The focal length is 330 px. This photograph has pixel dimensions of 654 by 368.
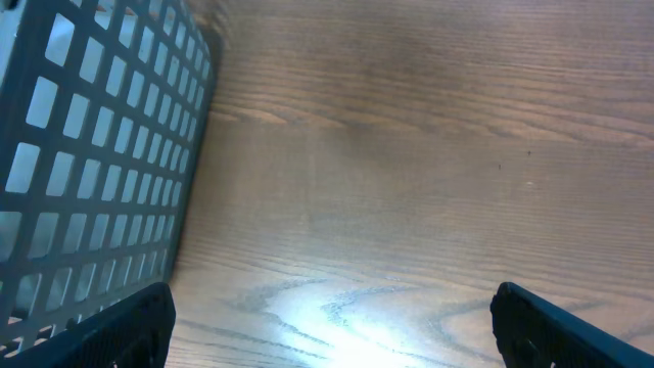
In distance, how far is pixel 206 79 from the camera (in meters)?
0.377

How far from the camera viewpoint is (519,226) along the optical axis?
376 millimetres

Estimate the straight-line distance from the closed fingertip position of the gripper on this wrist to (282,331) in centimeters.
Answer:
32.1

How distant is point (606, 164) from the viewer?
377mm

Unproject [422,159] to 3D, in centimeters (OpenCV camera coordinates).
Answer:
(10.9, -2.9, 39.3)

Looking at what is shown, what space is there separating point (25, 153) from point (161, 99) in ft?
0.450

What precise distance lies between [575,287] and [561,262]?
31 mm

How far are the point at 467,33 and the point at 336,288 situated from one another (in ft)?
1.143

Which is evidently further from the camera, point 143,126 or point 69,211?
point 143,126

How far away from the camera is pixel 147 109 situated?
269 mm

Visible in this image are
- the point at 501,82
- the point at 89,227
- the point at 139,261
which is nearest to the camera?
the point at 89,227

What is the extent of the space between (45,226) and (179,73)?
180 millimetres

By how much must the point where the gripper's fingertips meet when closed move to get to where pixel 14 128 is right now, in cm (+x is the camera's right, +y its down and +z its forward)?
(-14.8, -6.0, 6.0)

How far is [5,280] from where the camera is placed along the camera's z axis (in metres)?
0.166

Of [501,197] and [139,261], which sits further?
[501,197]

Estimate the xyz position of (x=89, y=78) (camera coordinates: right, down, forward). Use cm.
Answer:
(-14.6, -6.5, 19.9)

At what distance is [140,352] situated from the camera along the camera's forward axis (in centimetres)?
8.6

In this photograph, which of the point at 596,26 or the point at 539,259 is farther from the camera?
the point at 596,26

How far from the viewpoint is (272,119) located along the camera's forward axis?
16.24 inches

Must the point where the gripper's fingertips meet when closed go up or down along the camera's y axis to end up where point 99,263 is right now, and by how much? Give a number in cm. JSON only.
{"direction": "down", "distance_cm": 2.4}

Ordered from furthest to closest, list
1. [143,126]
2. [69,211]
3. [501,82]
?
[501,82] → [143,126] → [69,211]

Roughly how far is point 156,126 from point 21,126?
0.131m

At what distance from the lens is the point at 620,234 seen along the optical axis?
367 millimetres

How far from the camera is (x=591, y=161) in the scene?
14.91 inches

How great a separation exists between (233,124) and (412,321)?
317mm

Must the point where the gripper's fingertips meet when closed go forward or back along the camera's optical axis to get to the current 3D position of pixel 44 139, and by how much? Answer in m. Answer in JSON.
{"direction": "forward", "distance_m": 0.079}

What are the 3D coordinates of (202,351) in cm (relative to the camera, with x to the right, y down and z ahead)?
(-14.9, 19.4, 38.5)
